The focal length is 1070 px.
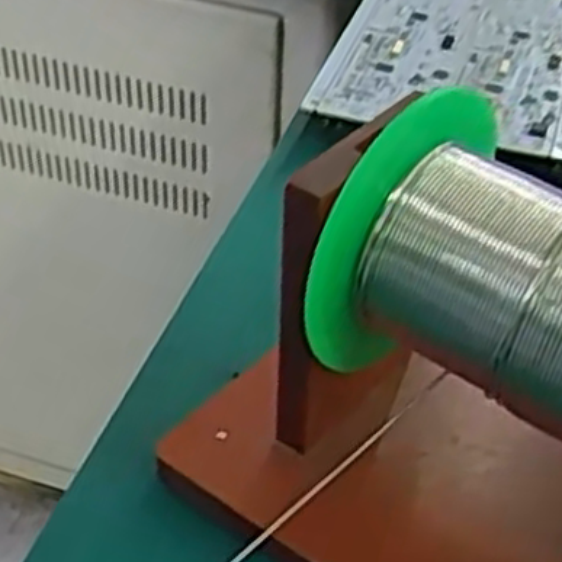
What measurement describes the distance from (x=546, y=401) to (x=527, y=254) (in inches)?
1.21

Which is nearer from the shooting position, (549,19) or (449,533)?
(449,533)

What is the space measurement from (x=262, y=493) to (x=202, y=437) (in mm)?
24

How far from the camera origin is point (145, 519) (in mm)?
262

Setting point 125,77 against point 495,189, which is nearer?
point 495,189

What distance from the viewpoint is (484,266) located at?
8.80 inches

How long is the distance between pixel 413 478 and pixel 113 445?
7.9 cm

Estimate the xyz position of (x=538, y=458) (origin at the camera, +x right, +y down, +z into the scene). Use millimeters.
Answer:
(66, 46, 270)

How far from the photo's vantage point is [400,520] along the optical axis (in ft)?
0.877

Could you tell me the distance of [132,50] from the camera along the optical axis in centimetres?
73.7

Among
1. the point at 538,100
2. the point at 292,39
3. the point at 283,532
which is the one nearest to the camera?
the point at 283,532

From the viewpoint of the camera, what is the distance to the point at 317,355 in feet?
0.806

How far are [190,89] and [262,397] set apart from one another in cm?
48.0

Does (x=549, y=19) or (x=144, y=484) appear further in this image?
(x=549, y=19)

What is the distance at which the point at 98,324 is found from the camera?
3.052ft

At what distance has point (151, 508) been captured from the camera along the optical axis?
26.3 centimetres

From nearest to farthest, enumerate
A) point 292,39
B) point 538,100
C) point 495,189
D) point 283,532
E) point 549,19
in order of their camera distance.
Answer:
point 495,189
point 283,532
point 538,100
point 549,19
point 292,39

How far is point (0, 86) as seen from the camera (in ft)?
2.645

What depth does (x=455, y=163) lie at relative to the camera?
229mm

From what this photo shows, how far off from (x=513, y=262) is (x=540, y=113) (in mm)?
181

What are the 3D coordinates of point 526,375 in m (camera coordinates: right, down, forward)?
(0.051, 0.019, 0.217)

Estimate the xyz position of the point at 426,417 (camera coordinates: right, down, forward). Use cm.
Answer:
(3.8, 3.5, 27.3)

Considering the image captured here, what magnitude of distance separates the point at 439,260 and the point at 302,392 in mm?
52
